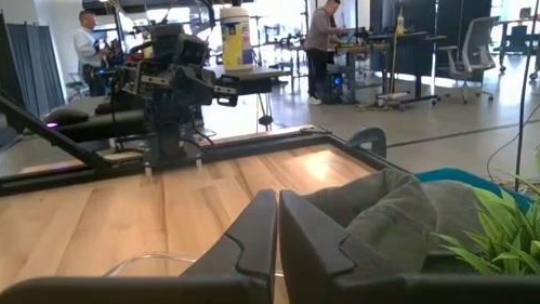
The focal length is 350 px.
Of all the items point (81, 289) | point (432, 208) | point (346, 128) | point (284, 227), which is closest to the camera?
point (81, 289)

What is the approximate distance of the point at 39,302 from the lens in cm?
3.3

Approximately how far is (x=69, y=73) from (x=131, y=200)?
4.750 metres

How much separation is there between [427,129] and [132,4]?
3.977 metres

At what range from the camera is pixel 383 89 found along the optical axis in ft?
16.747

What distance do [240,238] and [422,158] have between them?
10.542ft

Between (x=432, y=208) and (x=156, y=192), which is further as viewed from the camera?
(x=156, y=192)

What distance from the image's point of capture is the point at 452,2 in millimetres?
4546

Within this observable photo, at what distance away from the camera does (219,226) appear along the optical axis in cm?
50.4

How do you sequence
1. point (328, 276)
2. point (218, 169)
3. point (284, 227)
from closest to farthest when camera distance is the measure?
point (328, 276) → point (284, 227) → point (218, 169)

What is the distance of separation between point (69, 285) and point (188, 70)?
0.568 meters

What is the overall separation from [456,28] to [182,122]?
4871 mm

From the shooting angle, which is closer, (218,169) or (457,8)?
(218,169)

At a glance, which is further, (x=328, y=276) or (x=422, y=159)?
(x=422, y=159)

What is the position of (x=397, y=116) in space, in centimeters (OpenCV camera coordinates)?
(154.4, -43.7, 436.5)

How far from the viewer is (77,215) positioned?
21.98 inches

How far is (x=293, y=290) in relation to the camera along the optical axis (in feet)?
0.282

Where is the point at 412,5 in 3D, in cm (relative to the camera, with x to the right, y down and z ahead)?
(191.3, -196.7, 478.9)

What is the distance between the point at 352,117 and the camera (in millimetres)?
4392

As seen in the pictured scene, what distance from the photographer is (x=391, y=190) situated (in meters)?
0.350

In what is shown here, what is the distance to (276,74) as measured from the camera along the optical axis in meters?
1.116

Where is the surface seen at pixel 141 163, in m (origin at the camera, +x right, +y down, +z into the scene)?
(-0.277, 0.025, 0.734)

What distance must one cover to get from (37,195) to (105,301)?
2.482 feet
